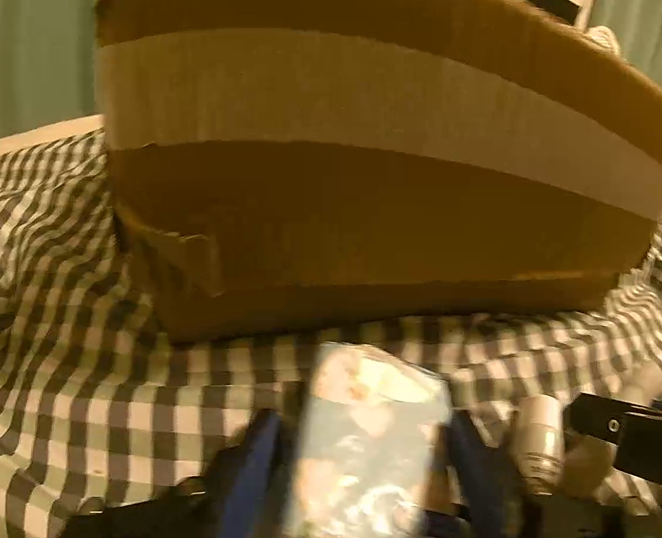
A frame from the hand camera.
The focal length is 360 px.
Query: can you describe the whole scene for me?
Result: a big brown cardboard box with a strip of tape along its side sits on a black and white checkered cloth. in front of it, the gripper has a shiny pale blue packet between its dark fingers, with a whitish cylinder and a black part off to the right. there's some greenish material in the background.
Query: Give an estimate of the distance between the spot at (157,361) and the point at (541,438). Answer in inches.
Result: 6.3 in
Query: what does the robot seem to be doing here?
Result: it looks like it's handling a small shiny packet near the cardboard box, maybe to put it in or after taking it out.
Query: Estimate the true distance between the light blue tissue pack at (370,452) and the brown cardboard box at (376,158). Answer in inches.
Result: 3.2 in
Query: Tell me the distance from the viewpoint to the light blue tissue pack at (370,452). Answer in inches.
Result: 3.6 in
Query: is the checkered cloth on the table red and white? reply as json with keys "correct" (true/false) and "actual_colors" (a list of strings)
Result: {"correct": false, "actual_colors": ["black", "white"]}
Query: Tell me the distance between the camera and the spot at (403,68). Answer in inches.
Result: 3.2 in
